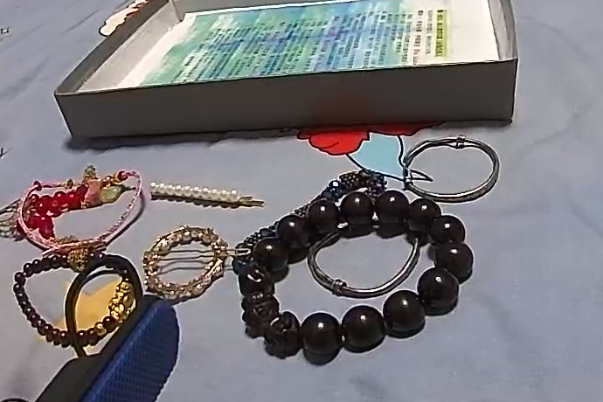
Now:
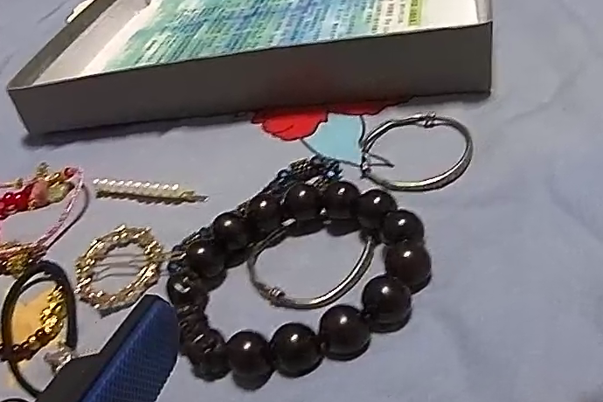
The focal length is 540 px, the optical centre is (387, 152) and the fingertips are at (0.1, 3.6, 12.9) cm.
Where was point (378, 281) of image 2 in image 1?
[431, 272]
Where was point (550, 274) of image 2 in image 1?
[571, 270]
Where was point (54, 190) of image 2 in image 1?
[107, 191]
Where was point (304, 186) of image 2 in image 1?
[357, 195]
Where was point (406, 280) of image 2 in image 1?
[455, 272]
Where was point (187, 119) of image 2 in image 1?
[233, 132]
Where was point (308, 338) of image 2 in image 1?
[375, 318]
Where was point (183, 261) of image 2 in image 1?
[250, 257]
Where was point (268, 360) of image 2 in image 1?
[338, 338]
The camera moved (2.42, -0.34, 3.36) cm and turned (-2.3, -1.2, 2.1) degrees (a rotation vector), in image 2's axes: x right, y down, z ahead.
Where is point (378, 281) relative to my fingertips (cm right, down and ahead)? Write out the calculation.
Match in image 1: (431, 272)
Lens distortion: small
Corrected for the turn = (431, 272) rotated by (2.3, 1.2, -2.1) degrees = (446, 248)
Parallax in x = 446 - 378 = 68 px
Pixels from centre = 446 - 387 = 59 px
Depth = (focal length * move right - pixels from centre * move ahead) / parallax = (540 * 2.42 - 59 * 3.36) / 68 = (1306.8 - 198.24) / 68 = 1108.56 / 68 = 16.3 cm
Right of the camera = (x - centre x) * depth / focal length = (378 - 387) * 16.3 / 540 = -0.3 cm
Down from the camera = (y - centre y) * depth / focal length = (281 - 152) * 16.3 / 540 = 3.9 cm
Offset = (right, down, depth) - fingertips = (-0.3, 3.9, 16.3) - (0.1, 3.6, 12.9) = (-0.4, 0.3, 3.4) cm
Is that point where the fingertips would close? no
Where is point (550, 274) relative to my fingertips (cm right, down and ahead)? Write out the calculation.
Match in image 1: (571, 270)
Lens distortion: too large to triangulate
Estimated depth ≈ 16.3 cm
Right of the camera ≈ 5.2 cm
Down from the camera ≈ 3.9 cm
Offset = (right, down, depth) - fingertips = (5.2, 3.9, 16.3) - (0.1, 3.6, 12.9) = (5.1, 0.3, 3.4) cm
Is that point where the fingertips would close? no
